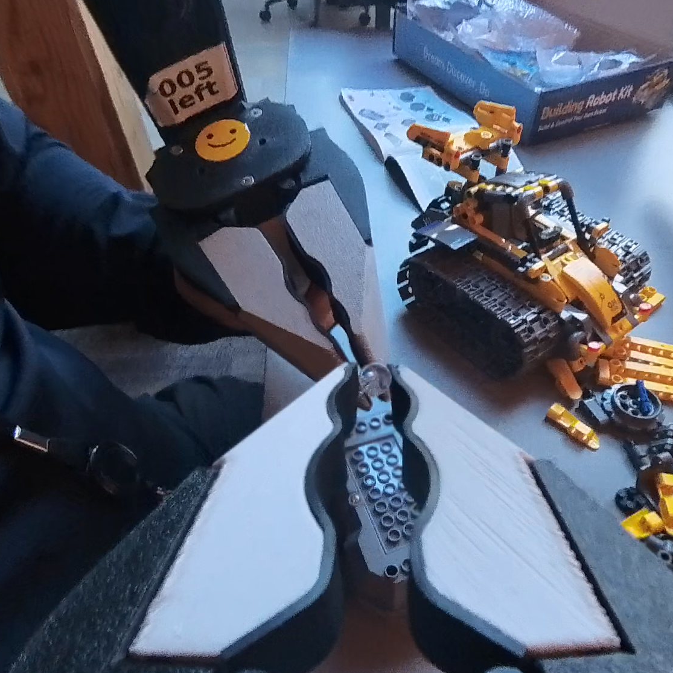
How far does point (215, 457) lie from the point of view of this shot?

40.4 centimetres.

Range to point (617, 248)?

36.7 centimetres.

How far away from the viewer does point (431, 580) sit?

6.7 centimetres.

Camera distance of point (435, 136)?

35.8 centimetres.

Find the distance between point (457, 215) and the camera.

37.4 centimetres.

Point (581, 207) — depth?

50.5 centimetres.

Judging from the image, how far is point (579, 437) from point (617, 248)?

15.9 centimetres.

